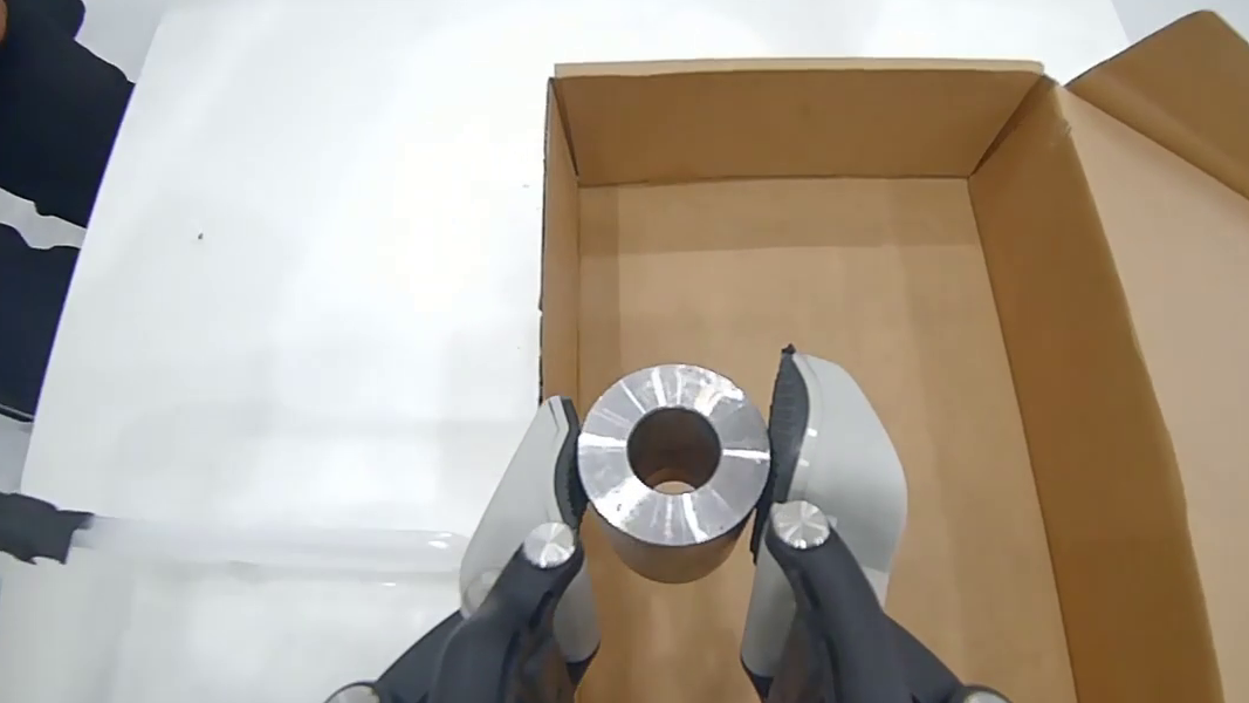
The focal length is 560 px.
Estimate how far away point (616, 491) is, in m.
0.106
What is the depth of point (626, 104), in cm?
23.0
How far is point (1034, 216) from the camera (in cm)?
23.8
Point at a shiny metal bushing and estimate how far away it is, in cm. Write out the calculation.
Position in the image: (680, 520)
Edge pixels: (597, 512), (763, 422)
Span in pixels = √((763 - 597)² + (512 - 422)²) = 189 px
Real span ≈ 3.7 cm
Distance = focal length · real span / span in pixels = 560 · 3.7 / 189 = 11.0 cm
